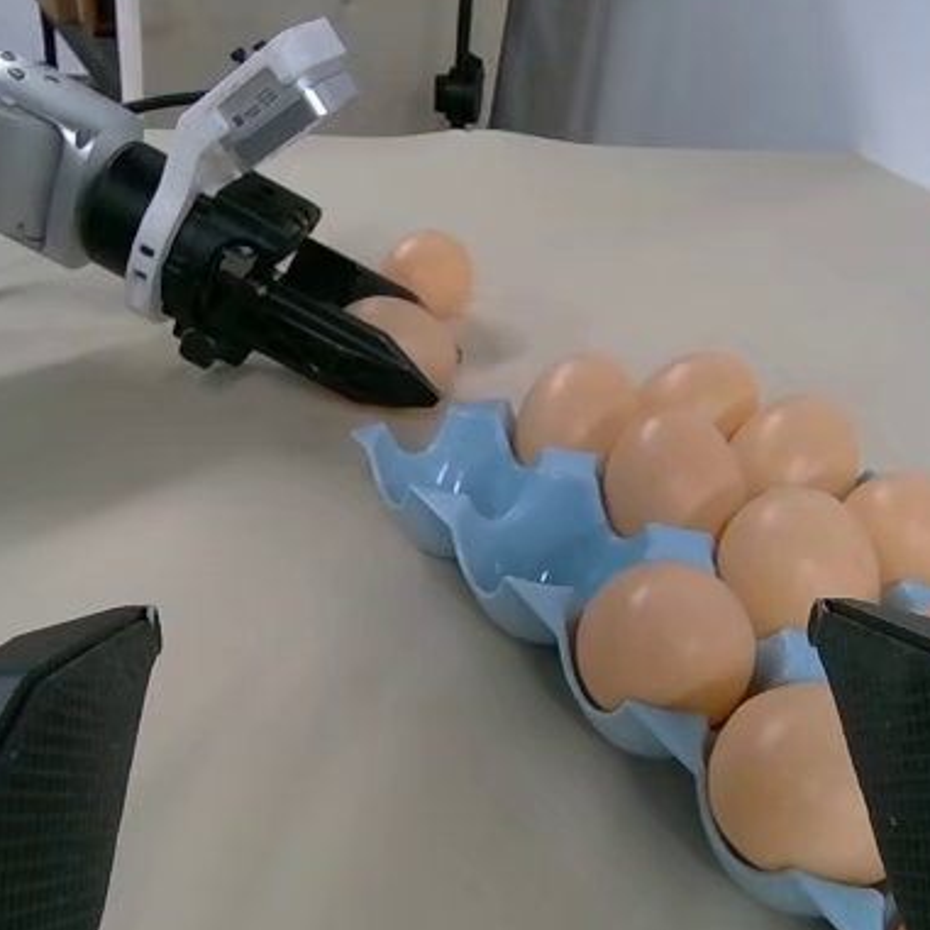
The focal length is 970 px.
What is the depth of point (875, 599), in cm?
24.0
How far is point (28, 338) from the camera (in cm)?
38.1
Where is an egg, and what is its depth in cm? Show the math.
Pixel: (665, 638)
Opposite edges: (578, 629), (755, 649)
Apparent size = sqrt((755 - 578)^2 + (649 - 629)^2) = 178 px
Real size: about 4.0 cm
Distance from the camera = focal length * real size / apparent size = 970 * 4.0 / 178 = 21.8 cm
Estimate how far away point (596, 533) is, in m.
0.27
